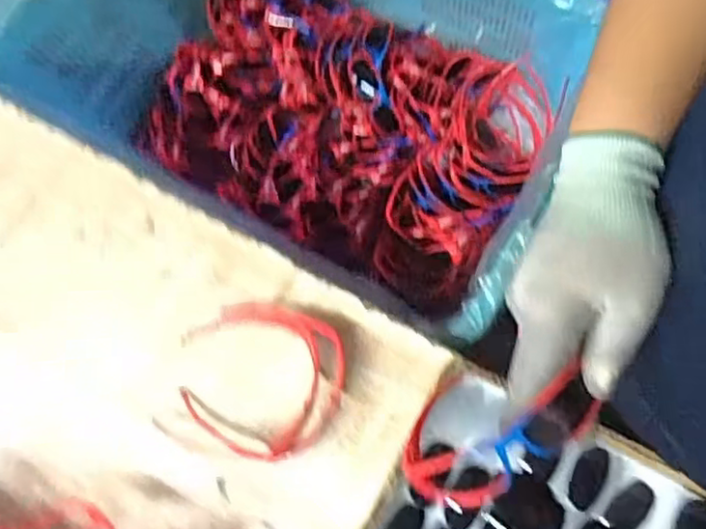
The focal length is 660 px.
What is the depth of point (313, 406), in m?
0.607
